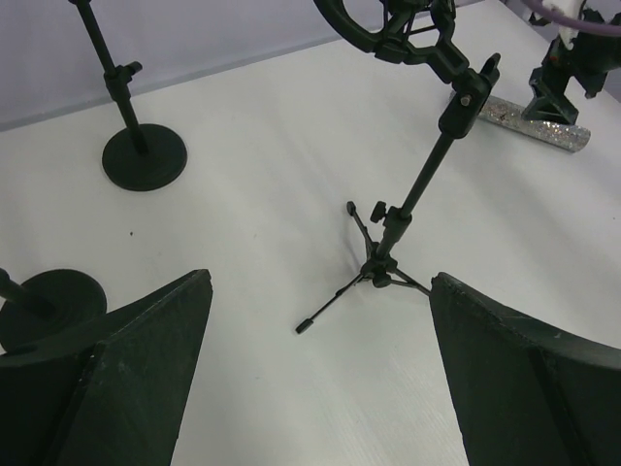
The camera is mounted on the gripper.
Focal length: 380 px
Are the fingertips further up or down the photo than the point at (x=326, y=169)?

Down.

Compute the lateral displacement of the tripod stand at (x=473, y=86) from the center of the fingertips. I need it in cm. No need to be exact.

Right: 9 cm.

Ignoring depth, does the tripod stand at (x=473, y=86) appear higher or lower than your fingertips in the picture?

Higher.

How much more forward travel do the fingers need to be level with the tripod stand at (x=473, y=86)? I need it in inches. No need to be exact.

5 in.

